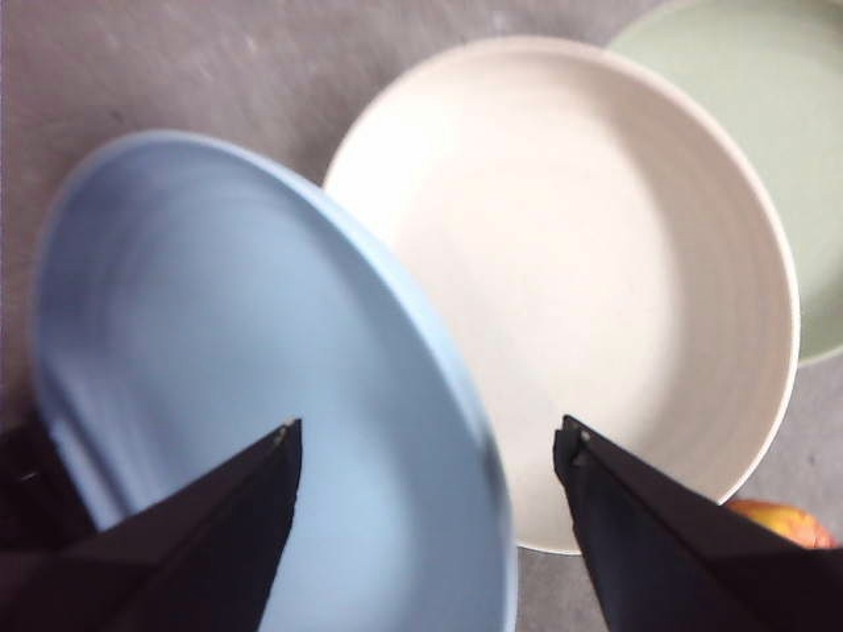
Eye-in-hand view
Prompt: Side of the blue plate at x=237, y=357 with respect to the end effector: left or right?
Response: left

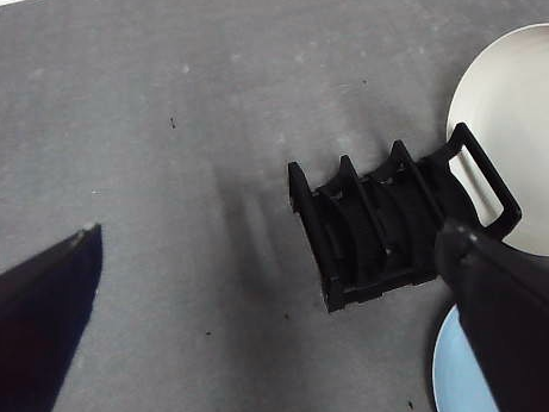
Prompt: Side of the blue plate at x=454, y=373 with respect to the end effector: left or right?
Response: right

